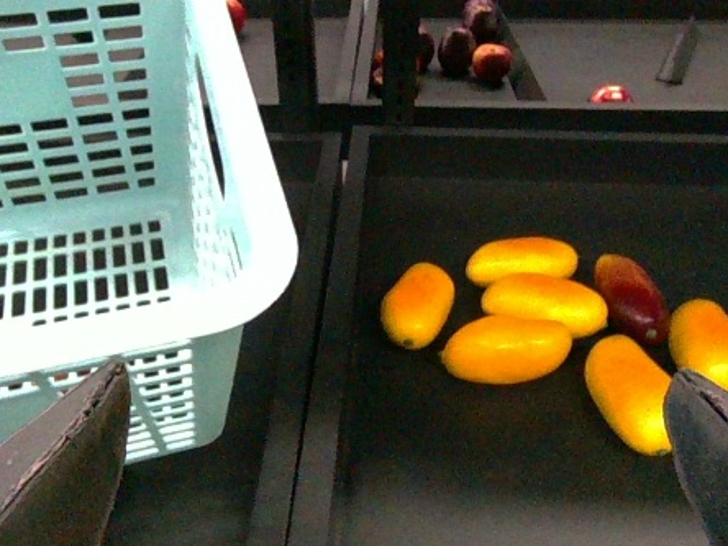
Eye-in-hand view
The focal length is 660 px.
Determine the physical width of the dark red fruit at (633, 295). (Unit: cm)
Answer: That'd be about 5.2 cm.
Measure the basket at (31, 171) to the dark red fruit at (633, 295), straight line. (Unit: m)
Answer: I'd say 0.551 m.
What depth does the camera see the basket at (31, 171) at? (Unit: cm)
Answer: Approximately 45.3 cm.
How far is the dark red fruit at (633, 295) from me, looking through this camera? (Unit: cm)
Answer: It's 64.7 cm away.
